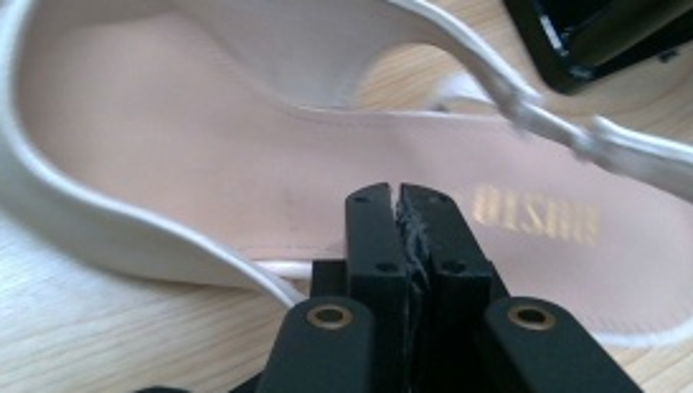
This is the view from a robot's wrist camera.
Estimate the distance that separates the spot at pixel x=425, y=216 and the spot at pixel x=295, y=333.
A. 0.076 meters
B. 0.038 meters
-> B.
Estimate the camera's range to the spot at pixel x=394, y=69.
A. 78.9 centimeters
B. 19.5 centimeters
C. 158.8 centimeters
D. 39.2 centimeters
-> B.
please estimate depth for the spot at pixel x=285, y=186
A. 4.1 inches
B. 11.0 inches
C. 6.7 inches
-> C.
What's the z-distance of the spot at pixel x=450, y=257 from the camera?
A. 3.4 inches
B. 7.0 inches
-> A.
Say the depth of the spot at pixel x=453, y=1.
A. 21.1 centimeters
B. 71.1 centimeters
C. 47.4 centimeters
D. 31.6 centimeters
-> A.
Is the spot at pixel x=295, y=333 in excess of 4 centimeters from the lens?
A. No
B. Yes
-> B.
